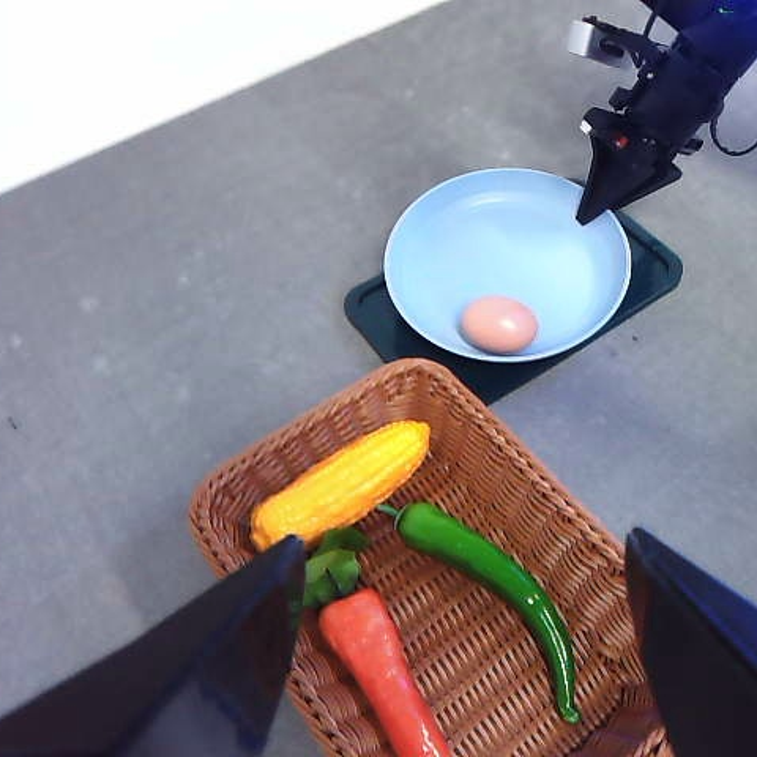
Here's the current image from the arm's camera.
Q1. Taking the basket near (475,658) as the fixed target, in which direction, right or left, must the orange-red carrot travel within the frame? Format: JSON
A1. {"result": "right"}

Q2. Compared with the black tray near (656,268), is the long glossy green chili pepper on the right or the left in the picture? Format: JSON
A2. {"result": "left"}

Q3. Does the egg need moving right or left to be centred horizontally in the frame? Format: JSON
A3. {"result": "left"}

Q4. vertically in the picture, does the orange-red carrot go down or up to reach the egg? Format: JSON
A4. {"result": "up"}

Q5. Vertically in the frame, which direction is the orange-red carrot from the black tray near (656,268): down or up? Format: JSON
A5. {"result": "down"}

